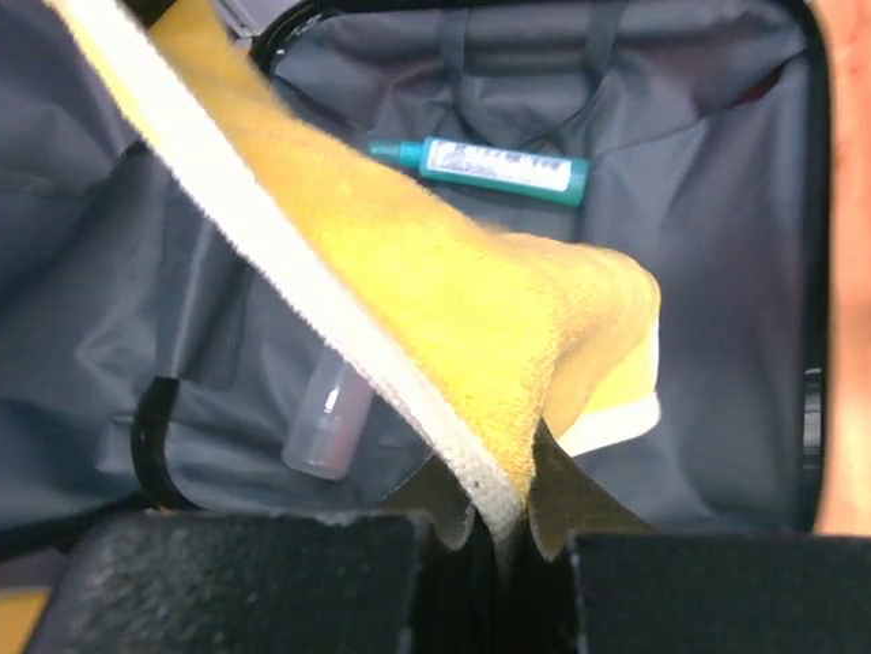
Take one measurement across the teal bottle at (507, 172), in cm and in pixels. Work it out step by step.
Real size ≈ 17.5 cm
Edges: (369, 153), (585, 183)
Apparent size = √((585 − 369)² + (183 − 153)²) = 218 px
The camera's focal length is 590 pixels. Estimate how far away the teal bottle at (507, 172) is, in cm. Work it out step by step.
Depth = focal length × real size / apparent size = 590 × 17.5 / 218 = 47.4 cm
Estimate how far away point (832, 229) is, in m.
0.318
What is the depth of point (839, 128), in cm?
45.5
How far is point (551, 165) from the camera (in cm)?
46.0
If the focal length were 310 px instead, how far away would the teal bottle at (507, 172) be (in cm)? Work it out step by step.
Depth = focal length × real size / apparent size = 310 × 17.5 / 218 = 24.9 cm
